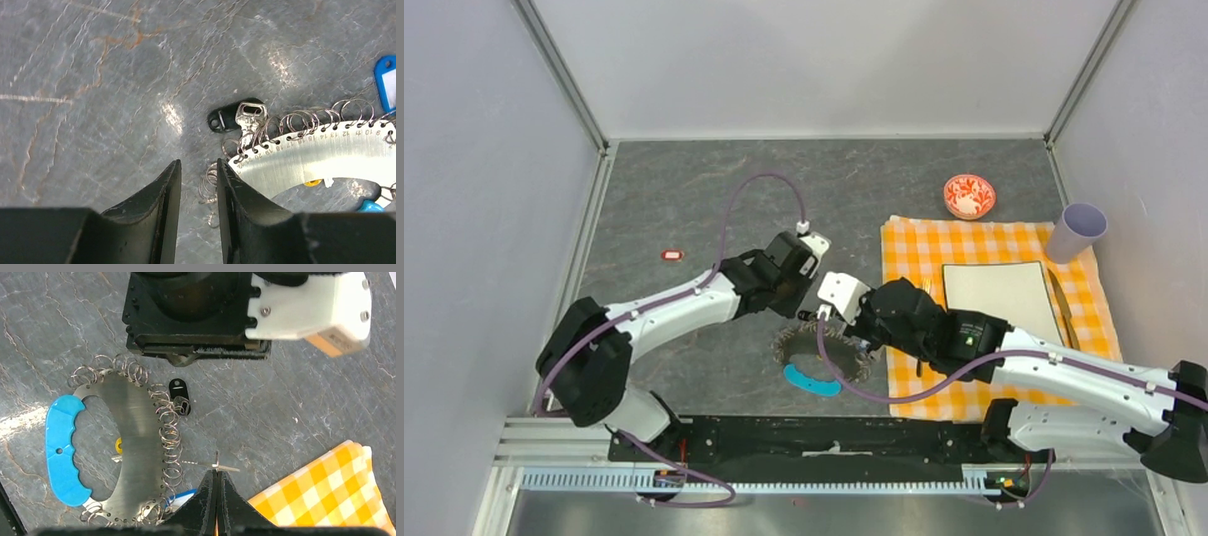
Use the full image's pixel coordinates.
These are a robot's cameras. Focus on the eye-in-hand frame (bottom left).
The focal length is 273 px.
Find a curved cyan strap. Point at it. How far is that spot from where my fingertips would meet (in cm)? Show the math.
Where the fingertips would meet: at (217, 476), depth ≈ 14.9 cm
Curved cyan strap: at (66, 446), depth ≈ 28.0 cm
Ahead = object depth - fingertip depth = 28.0 - 14.9 = 13.1 cm
Right of the fingertips ≈ -15.9 cm
Down from the fingertips ≈ -1.3 cm
Distance = sqrt(ahead^2 + right^2 + down^2) = sqrt(13.1^2 + (-15.9)^2 + (-1.3)^2) = 20.6 cm
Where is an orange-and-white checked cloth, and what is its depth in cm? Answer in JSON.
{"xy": [326, 480], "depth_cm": 39.6}
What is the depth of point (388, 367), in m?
0.49
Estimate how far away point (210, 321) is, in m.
0.16
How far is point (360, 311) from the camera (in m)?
0.15
